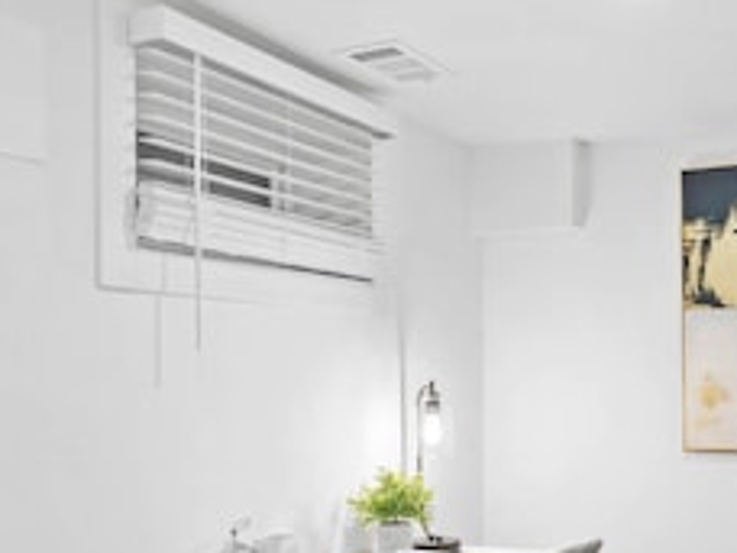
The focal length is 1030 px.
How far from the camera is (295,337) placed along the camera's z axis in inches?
114

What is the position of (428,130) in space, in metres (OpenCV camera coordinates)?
(0.22, -0.49, 3.61)

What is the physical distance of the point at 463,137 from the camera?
12.2ft

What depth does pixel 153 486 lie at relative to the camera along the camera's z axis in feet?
7.90

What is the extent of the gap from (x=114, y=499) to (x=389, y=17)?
1281mm

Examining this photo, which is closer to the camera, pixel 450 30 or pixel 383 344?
pixel 450 30

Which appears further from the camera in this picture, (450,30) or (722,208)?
(722,208)

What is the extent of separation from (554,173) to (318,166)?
1060 millimetres

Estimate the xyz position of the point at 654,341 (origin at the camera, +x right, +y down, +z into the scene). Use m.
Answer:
(1.02, 0.23, 3.53)

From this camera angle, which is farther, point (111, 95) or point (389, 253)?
point (389, 253)

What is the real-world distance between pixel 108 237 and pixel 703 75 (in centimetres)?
167

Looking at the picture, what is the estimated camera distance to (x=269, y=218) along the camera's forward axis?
2739 mm

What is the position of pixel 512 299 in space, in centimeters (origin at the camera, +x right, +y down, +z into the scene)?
(55, 9, 382)

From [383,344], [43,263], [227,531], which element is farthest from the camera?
[383,344]

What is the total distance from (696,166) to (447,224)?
2.92 feet

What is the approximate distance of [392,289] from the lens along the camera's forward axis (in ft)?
11.0

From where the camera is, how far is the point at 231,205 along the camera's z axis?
2.61 m

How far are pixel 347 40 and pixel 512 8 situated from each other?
1.57 feet

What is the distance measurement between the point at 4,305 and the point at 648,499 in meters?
2.28

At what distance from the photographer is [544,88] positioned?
3.08m

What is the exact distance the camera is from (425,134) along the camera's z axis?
3600 millimetres

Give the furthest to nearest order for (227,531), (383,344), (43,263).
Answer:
(383,344) > (227,531) > (43,263)

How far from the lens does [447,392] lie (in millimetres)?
3605
